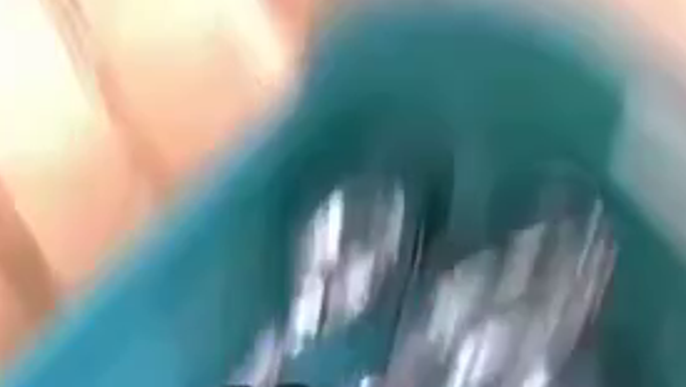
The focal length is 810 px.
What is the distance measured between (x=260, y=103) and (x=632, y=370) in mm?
114

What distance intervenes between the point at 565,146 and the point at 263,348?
0.092 meters

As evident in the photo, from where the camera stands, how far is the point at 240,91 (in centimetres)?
21.5

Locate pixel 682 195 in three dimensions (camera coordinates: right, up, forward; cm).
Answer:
(8.0, -0.2, 21.4)

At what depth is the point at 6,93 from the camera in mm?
217

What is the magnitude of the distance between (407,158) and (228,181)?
0.153 feet

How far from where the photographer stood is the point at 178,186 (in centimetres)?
21.7

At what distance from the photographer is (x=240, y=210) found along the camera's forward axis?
0.711 feet

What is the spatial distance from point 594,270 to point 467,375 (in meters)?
0.041

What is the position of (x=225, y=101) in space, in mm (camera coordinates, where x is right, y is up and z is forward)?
(-32, 24, 215)

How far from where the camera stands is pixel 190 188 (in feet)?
0.711

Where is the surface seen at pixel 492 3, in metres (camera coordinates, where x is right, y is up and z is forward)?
(0.034, 0.045, 0.211)

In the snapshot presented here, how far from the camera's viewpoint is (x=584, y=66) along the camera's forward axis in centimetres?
21.1

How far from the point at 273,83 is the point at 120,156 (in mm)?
46

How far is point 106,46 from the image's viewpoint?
21.5 centimetres

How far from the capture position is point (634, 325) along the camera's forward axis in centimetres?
21.5

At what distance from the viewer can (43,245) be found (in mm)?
219

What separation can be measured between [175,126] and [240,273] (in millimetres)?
43
